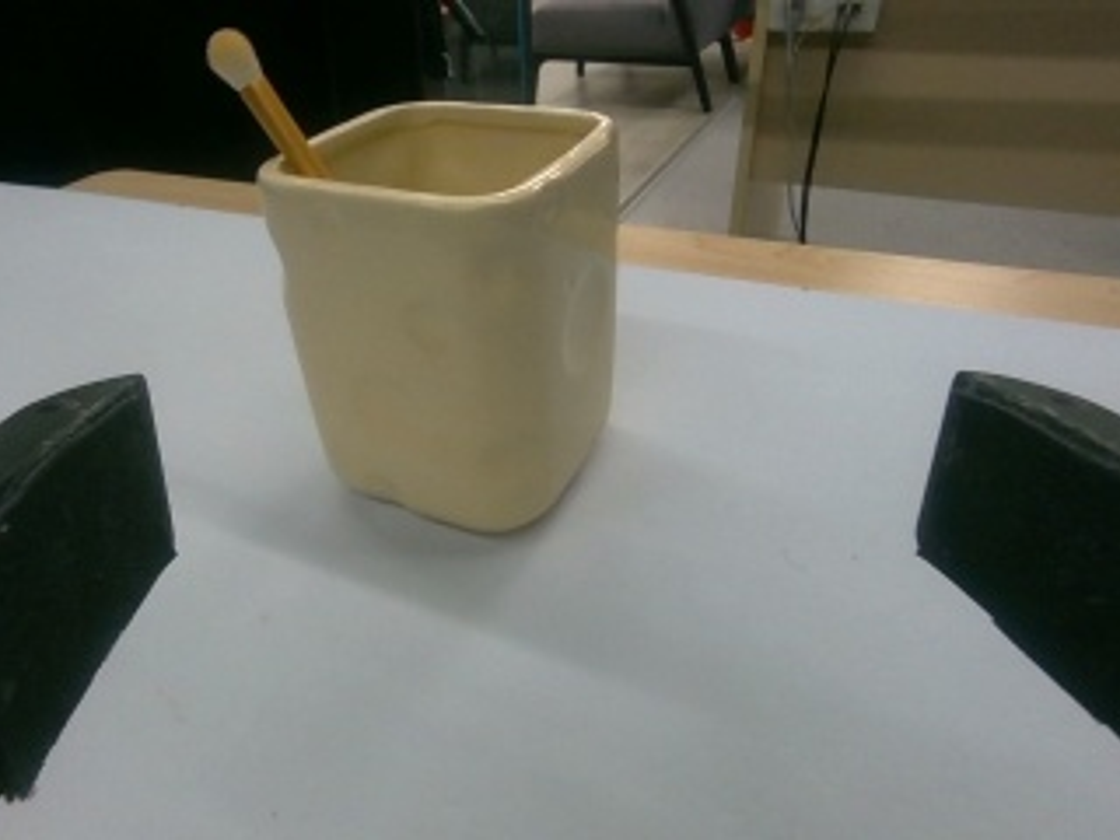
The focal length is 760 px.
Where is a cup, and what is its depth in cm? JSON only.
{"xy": [456, 351], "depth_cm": 19.9}
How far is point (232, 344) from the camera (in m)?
0.358
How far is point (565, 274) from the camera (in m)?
0.204
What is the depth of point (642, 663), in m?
0.199
